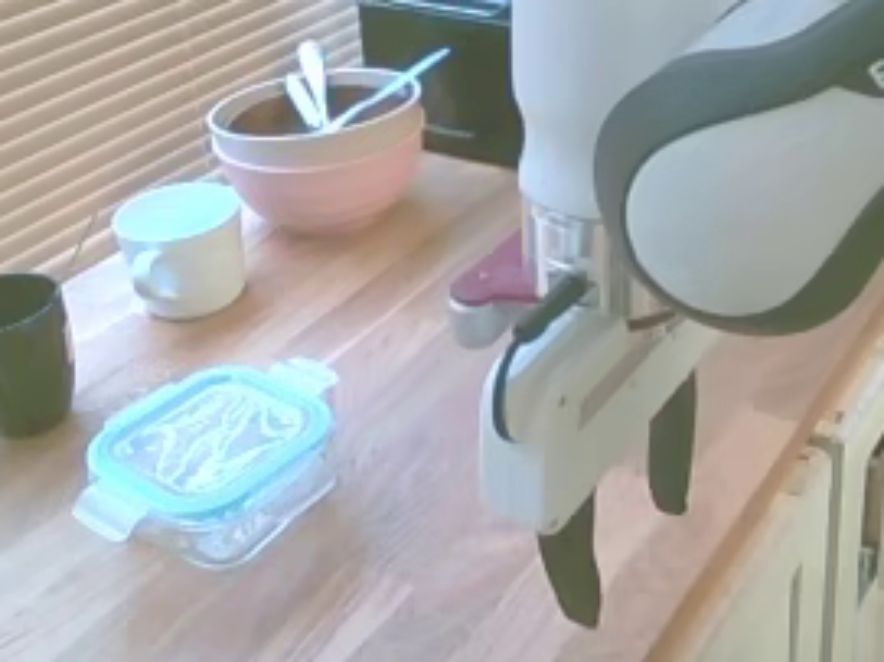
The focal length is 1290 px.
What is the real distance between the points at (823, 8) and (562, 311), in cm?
16.5
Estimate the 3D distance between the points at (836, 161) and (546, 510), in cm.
22.0
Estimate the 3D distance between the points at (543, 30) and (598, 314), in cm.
12.8
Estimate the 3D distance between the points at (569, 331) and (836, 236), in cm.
17.3
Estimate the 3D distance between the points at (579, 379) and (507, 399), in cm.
3.4
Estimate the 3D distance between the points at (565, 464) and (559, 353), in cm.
4.8
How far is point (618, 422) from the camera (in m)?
0.576
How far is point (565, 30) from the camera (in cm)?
50.0
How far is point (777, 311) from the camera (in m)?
0.415
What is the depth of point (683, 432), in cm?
66.9
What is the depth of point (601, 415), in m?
0.560
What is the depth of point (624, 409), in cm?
58.0
